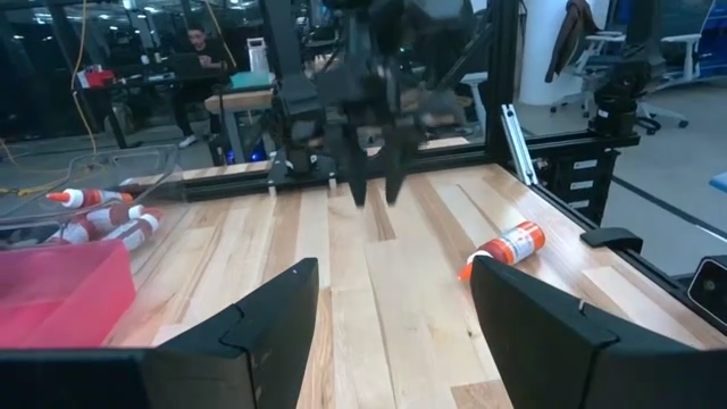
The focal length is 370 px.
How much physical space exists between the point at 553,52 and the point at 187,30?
3.900m

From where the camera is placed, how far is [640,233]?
2.016m

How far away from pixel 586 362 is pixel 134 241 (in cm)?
56.4

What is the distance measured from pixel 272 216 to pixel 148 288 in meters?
0.203

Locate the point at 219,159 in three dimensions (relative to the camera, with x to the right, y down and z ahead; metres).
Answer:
(-0.960, -0.318, 2.413)

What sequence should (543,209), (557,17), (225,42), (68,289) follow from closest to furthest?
(68,289), (543,209), (225,42), (557,17)

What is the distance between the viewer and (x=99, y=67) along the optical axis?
149.07 inches

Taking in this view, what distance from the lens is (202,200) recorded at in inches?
26.40

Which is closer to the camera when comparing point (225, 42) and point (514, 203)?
point (514, 203)

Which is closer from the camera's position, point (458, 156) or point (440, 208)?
point (440, 208)

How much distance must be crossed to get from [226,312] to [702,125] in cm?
482.4

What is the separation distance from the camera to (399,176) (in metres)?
0.380

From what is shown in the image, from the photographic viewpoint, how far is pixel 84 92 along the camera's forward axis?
12.977ft

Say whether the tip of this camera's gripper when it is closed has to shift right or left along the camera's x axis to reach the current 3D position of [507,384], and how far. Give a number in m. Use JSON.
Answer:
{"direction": "right", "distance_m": 0.024}

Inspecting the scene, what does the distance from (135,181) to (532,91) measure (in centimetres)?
484.6

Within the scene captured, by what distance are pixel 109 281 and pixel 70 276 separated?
0.284ft

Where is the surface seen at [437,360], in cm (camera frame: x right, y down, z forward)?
(6.0, 12.8, 30.7)

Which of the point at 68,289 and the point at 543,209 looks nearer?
the point at 68,289

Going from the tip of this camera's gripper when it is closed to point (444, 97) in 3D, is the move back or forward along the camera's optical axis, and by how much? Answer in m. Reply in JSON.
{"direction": "forward", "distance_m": 0.233}

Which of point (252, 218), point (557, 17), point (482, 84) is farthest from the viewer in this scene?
point (557, 17)

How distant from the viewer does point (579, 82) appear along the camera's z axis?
4251mm

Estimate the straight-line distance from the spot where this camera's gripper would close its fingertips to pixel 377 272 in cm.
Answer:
32.2

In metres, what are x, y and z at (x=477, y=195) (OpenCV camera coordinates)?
(0.177, -0.019, 0.583)

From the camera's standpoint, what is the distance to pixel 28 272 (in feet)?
1.361

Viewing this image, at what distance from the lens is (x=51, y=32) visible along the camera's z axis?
3780mm

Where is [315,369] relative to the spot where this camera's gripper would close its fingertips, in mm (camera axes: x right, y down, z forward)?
(-53, 118, 201)

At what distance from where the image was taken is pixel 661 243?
1.915m
